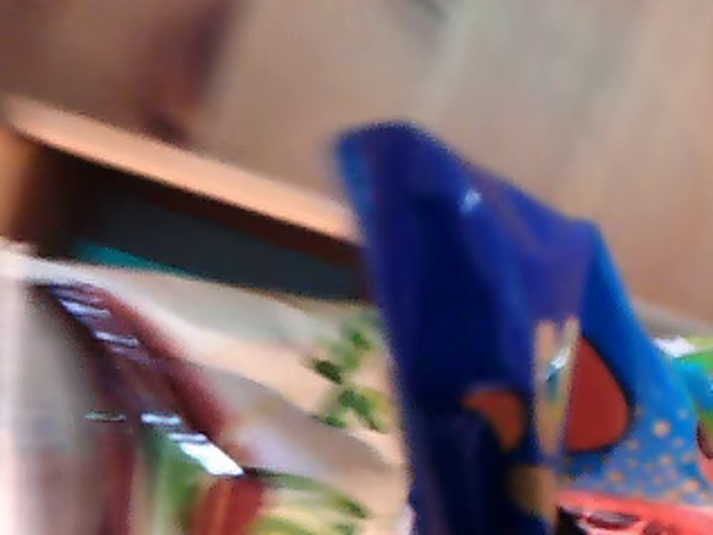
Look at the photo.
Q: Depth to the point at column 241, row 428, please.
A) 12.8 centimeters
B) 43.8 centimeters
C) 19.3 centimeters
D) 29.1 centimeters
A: C)
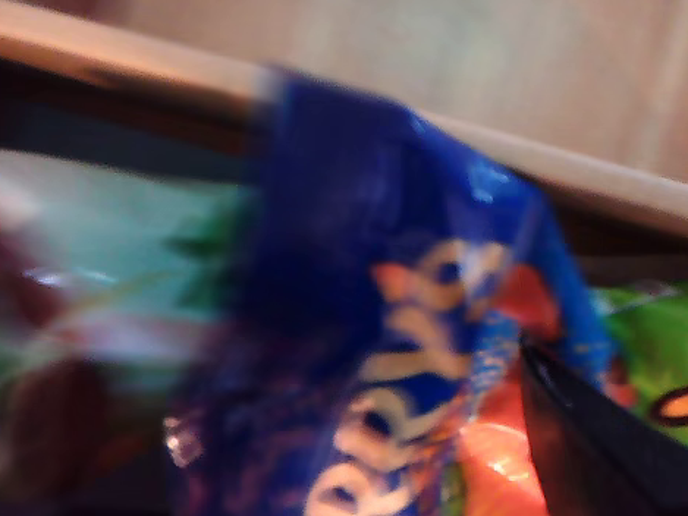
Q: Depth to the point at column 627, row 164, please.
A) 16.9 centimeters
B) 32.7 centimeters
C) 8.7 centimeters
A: A)
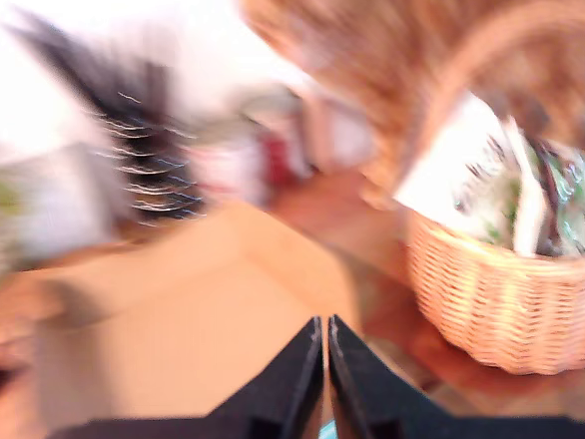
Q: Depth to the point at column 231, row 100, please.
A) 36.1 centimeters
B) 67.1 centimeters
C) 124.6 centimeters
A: B)
